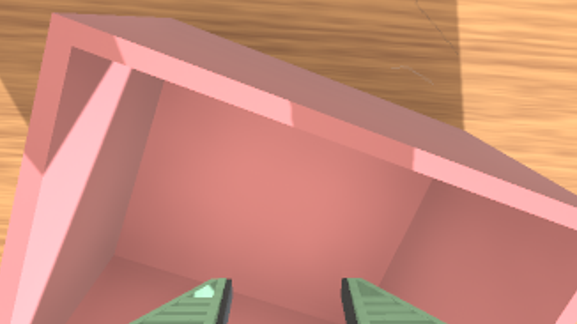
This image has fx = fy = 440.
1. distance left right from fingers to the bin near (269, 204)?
Left: 0.7 centimeters
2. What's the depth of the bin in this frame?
17.8 centimeters
